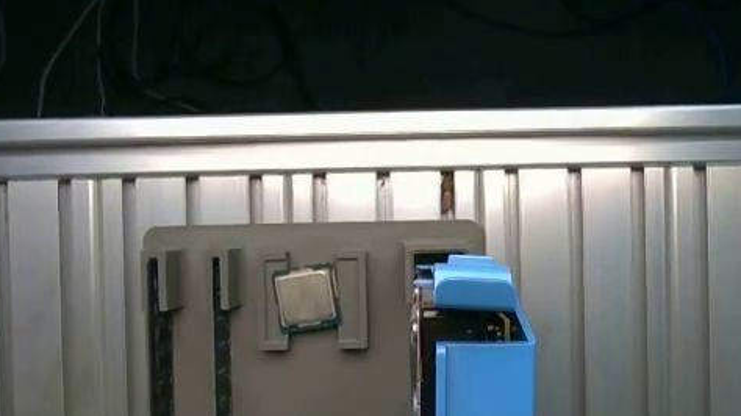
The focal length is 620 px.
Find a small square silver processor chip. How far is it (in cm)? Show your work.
Pixel: (304, 291)
Opposite edges: (277, 304), (337, 294)
Span in the image = √((337 − 277)² + (304 − 294)²) = 61 px
True span ≈ 3.6 cm
Depth = focal length × true span / span in the image = 620 × 3.6 / 61 = 36.6 cm
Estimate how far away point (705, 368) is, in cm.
38.9
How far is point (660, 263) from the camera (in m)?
0.388
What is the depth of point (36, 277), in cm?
38.2
